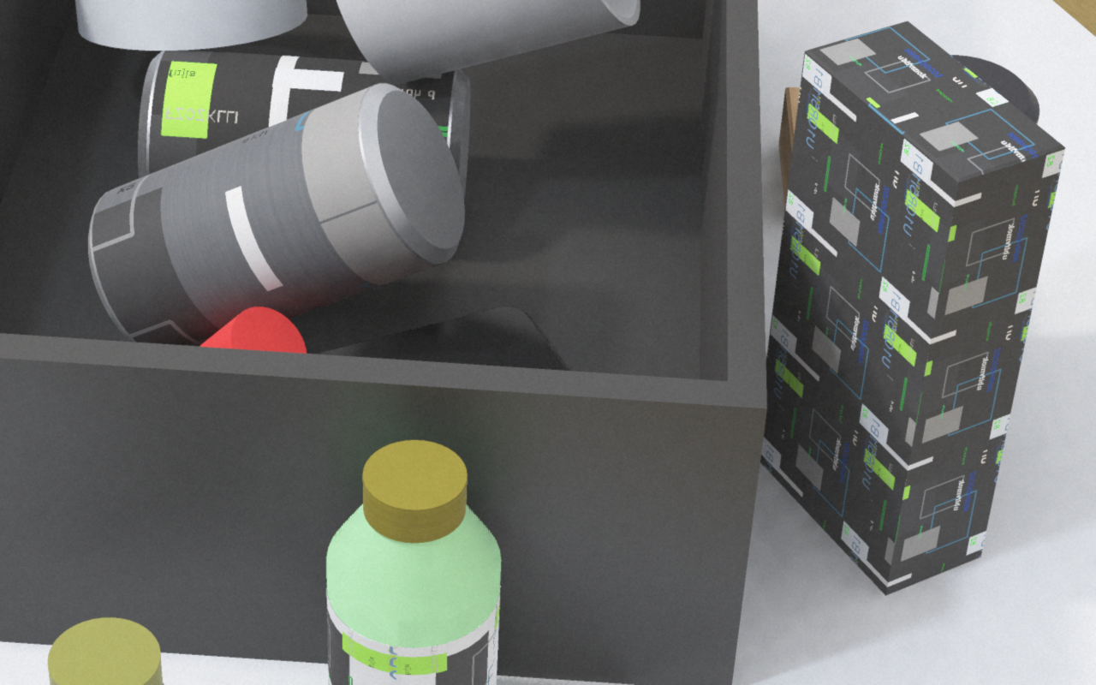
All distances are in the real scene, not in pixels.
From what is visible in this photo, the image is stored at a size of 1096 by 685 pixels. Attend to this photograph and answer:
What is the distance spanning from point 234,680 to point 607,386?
165mm

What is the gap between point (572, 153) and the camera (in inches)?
41.23

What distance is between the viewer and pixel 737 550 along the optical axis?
30.74 inches

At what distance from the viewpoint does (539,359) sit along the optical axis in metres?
0.930

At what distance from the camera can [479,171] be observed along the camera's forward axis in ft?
3.394

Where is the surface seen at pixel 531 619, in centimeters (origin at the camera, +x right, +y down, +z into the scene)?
(-0.5, 8.8, 80.4)

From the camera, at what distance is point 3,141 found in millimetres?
1002

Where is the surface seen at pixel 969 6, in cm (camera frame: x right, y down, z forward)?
(19.2, -15.3, 115.7)

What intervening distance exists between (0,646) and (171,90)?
0.785ft

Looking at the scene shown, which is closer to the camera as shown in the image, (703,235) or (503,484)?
(503,484)

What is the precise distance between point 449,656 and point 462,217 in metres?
0.206

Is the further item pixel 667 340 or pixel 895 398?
pixel 667 340

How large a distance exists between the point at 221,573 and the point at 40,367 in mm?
94

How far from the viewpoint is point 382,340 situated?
0.934 metres

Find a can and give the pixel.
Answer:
(279, 220)

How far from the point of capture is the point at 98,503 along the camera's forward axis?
78.2cm

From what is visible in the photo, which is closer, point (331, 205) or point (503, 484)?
point (503, 484)

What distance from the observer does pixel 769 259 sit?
1001 millimetres
